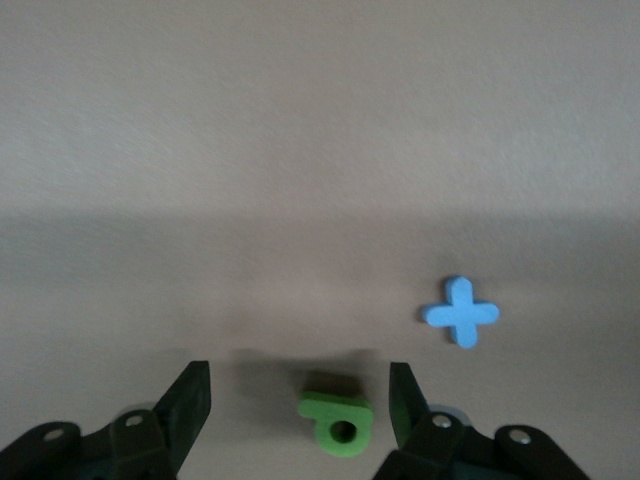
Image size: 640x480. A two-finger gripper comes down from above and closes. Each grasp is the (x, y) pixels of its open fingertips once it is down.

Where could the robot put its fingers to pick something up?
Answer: [[417, 276], [499, 344]]

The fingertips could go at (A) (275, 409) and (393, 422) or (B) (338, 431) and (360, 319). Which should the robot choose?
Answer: A

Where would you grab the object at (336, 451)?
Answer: [[325, 479], [349, 364]]

